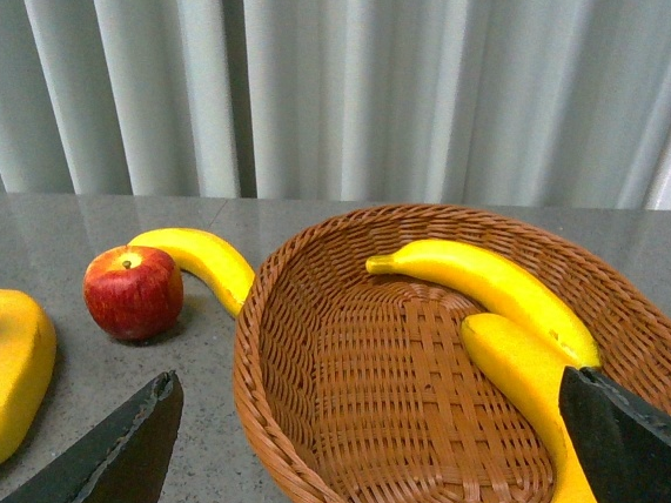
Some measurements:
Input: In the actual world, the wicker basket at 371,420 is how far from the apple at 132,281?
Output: Around 19.8 cm.
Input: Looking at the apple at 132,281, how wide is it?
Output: I'd estimate 7.1 cm.
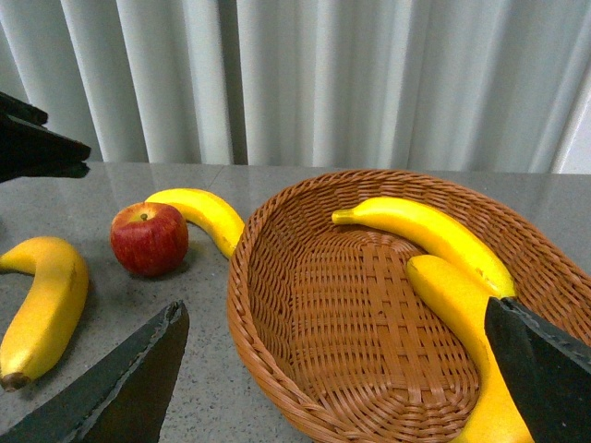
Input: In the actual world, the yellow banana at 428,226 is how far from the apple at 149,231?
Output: Around 27.1 cm.
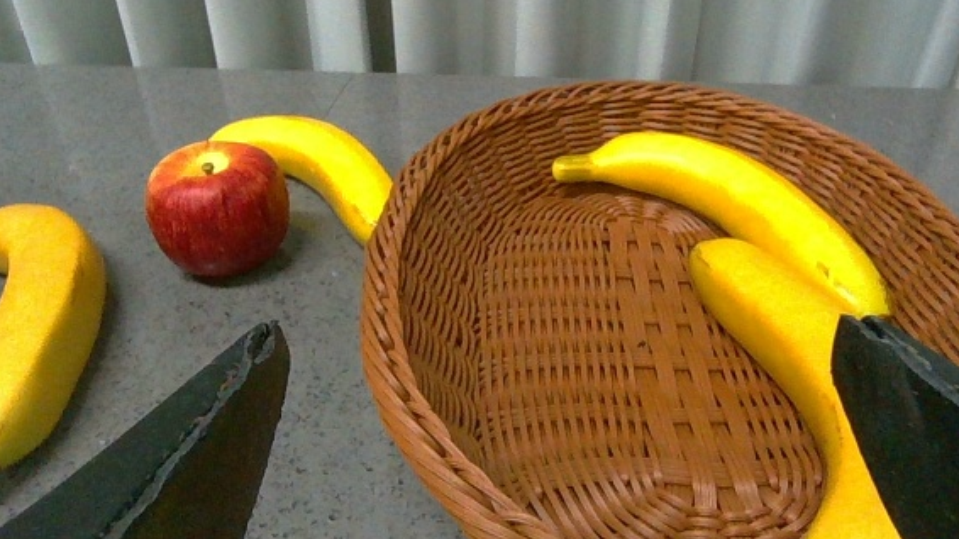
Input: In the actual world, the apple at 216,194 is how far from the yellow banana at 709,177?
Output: Around 26.5 cm.
